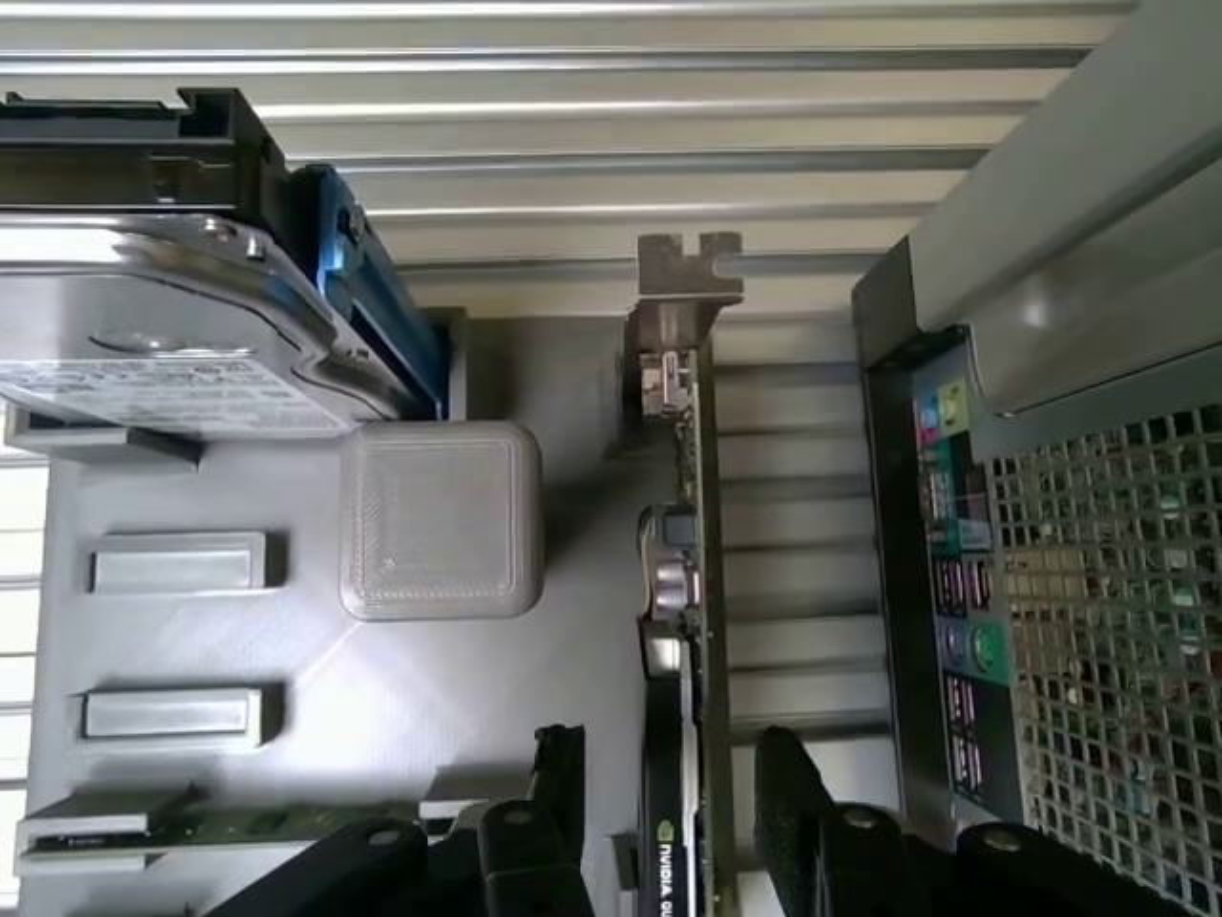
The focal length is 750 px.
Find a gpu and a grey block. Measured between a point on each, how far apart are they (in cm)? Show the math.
Gpu: at (680, 631), depth ≈ 17.4 cm
Grey block: at (440, 520), depth ≈ 10.6 cm
Difference in the image plane ≈ 5.0 cm
Depth difference = 17.4 − 10.6 = 6.8 cm
Straight-line distance = √(difference in the image plane² + depth difference²) = √(5.0² + 6.8²) = 8.4 cm
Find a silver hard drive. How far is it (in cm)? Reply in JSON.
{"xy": [153, 335], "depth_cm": 13.6}
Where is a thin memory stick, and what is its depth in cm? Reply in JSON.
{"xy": [191, 828], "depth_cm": 21.5}
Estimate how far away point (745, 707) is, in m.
0.249
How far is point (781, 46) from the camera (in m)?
0.281
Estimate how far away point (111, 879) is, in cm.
22.5
